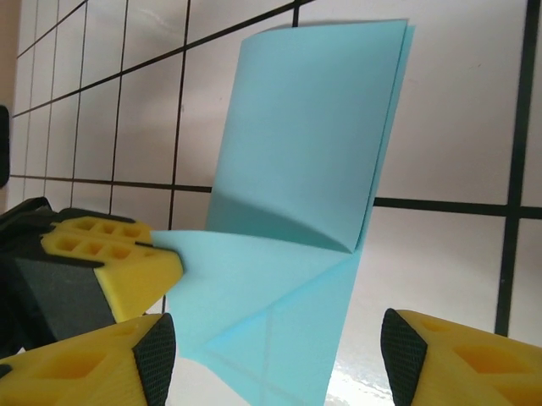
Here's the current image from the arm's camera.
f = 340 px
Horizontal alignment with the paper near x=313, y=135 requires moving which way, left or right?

right

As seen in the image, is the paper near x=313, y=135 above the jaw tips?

yes

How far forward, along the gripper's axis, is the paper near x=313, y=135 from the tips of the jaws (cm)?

roughly 9.3 centimeters

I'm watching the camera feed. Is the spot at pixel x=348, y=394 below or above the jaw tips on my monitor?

below

